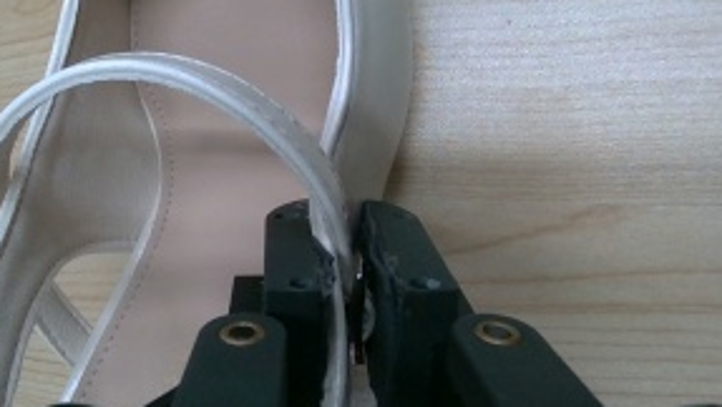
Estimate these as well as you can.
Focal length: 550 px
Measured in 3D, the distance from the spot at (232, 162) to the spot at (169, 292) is 4cm.
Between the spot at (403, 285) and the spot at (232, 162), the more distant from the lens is the spot at (232, 162).
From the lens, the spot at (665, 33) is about 13cm away.
